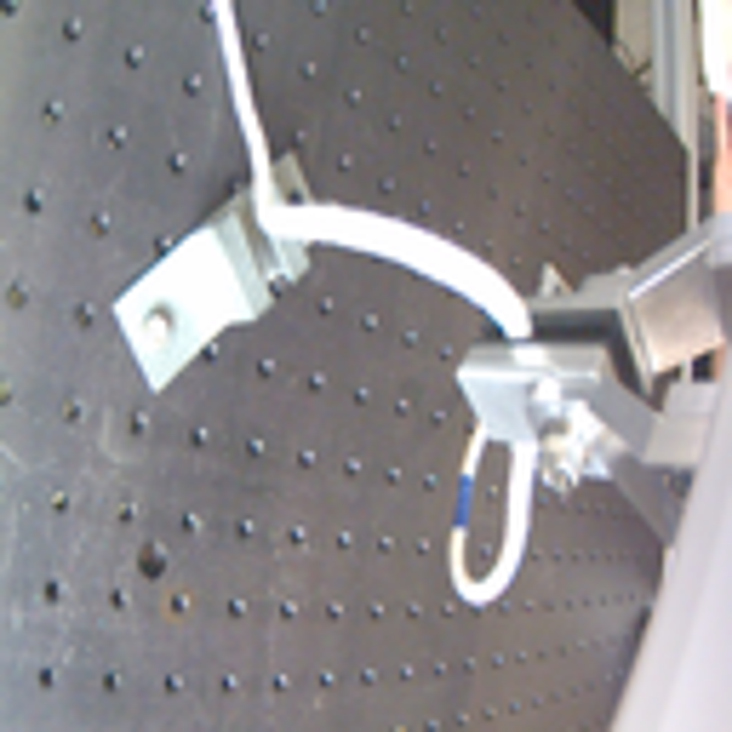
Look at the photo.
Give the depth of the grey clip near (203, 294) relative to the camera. 9.1 in or so.
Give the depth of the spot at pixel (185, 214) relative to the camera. 9.0 in or so.
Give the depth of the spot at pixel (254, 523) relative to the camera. 9.8 in or so.
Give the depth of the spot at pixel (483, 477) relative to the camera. 13.4 in or so.
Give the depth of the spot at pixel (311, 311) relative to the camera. 10.4 in or so.
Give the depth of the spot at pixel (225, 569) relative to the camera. 9.5 in or so.
